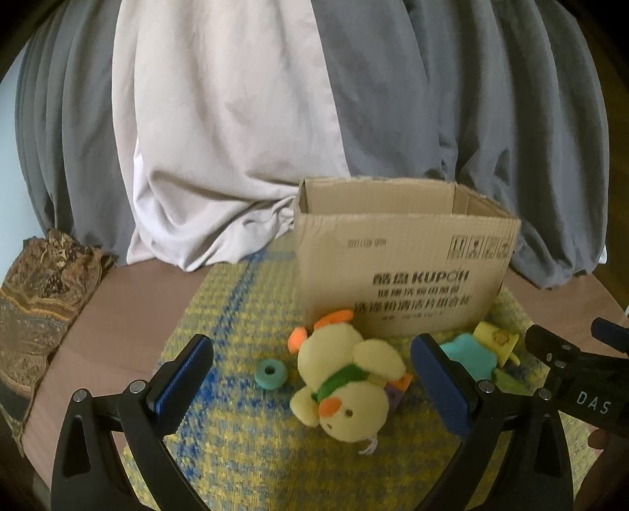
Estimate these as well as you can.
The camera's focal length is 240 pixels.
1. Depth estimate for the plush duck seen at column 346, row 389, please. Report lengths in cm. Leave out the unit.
16.6
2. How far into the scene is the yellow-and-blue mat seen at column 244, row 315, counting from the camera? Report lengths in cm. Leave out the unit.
31.6
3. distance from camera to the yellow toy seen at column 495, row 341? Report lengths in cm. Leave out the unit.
20.1
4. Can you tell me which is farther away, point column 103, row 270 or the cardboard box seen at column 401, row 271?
point column 103, row 270
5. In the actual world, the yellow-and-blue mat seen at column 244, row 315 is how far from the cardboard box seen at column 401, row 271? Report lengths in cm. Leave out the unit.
21.2
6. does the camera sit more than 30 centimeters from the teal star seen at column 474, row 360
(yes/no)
no
